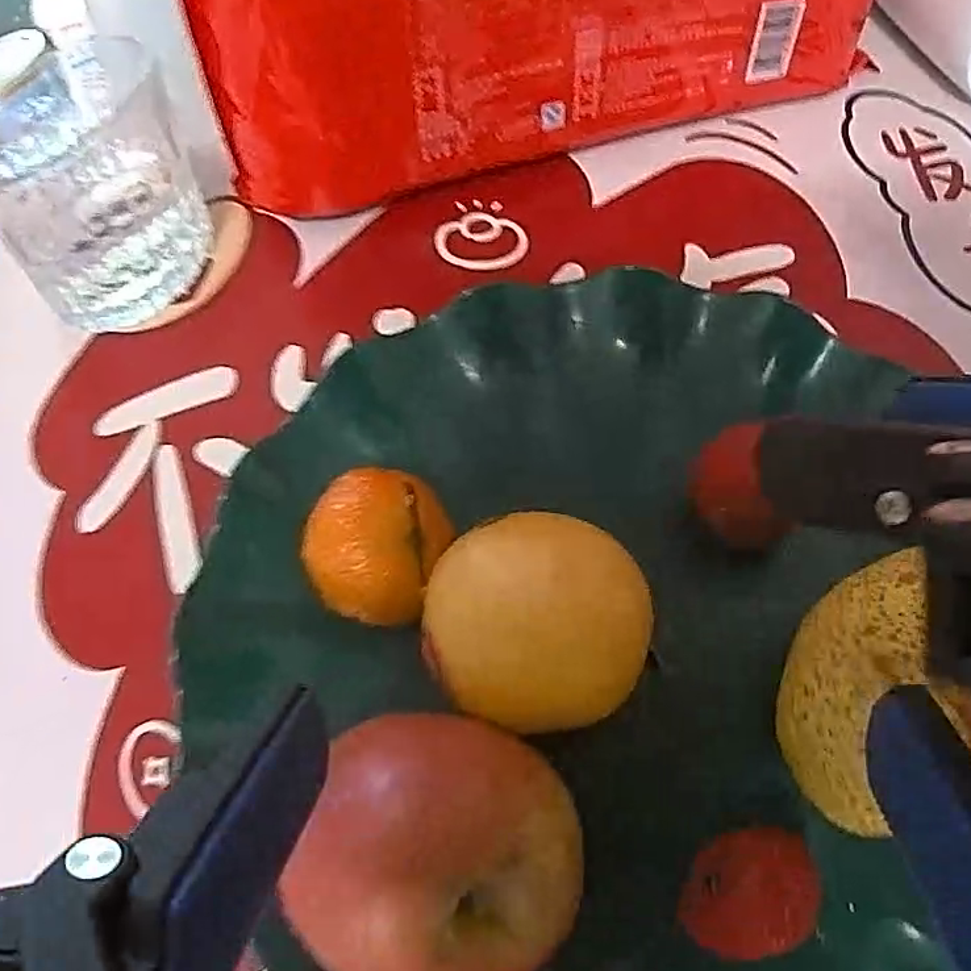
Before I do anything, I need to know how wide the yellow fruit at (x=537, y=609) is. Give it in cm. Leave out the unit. 5.2
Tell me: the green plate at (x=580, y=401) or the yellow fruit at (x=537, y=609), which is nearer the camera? yellow fruit
